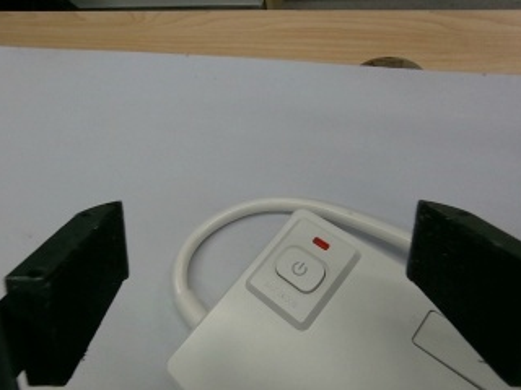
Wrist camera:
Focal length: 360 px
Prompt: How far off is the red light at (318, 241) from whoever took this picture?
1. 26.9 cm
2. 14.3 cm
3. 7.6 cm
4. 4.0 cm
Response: 2

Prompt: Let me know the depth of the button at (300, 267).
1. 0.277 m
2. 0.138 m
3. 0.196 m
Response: 2

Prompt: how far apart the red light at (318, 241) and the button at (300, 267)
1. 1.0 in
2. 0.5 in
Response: 2

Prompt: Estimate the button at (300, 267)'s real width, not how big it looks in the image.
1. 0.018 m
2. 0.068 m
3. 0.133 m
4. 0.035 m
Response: 1

